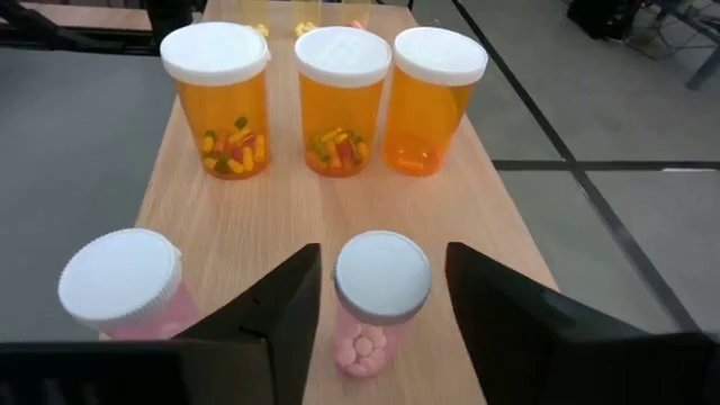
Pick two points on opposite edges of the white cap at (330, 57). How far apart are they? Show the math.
True size ≈ 4.4 cm
Endpoints: (296, 57), (390, 57)
Size in the image = 390 − 296 = 94 px
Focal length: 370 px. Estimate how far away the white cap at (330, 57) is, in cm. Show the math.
Distance from the camera = focal length × true size ÷ size in the image = 370 × 4.4 ÷ 94 = 17.3 cm
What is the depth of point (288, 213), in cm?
19.1
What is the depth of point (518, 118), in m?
1.897
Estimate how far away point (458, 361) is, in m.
0.144
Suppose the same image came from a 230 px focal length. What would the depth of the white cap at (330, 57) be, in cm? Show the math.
Distance from the camera = focal length × true size ÷ size in the image = 230 × 4.4 ÷ 94 = 10.8 cm
